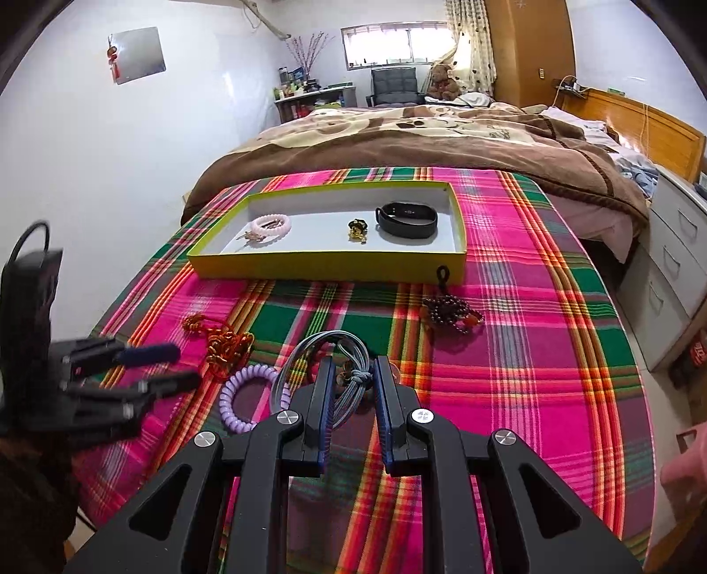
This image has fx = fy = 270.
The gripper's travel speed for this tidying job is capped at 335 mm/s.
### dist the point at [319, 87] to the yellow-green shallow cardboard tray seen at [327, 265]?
287.6 cm

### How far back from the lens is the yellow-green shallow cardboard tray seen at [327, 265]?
22.3 cm

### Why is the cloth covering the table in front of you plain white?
It isn't plain white; it has a colourful plaid pattern with a lot of pink.

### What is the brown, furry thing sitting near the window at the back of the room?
A teddy bear

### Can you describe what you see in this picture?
Black gripper jaws reach over a table holding a shallow box, a looped cable and several small accessories, with a bed and furniture in the room behind.

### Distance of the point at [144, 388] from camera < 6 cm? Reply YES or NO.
NO

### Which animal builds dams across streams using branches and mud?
The beaver

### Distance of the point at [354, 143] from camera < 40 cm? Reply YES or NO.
NO

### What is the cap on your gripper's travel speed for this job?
The gripper's travel speed is capped at 335 mm/s.

